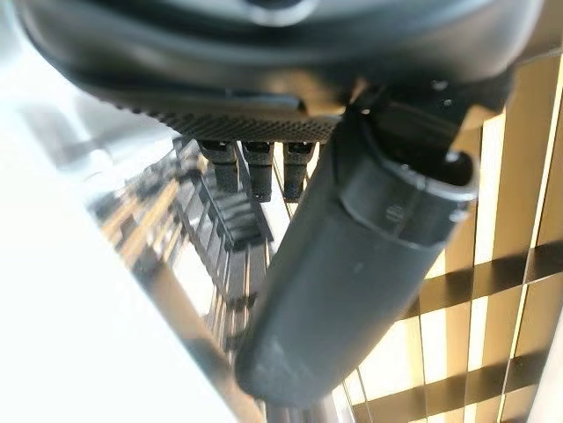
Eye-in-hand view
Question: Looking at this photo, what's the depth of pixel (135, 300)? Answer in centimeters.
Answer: 14.2cm

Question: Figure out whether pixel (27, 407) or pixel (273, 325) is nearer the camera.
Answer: Pixel (273, 325)

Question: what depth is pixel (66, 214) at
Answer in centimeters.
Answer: 15.0cm

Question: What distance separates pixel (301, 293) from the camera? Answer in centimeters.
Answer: 6.8cm

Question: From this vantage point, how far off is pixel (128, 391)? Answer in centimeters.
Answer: 11.8cm

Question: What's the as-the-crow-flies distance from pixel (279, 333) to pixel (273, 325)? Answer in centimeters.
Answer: 0.3cm

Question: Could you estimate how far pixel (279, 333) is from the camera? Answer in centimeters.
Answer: 7.6cm

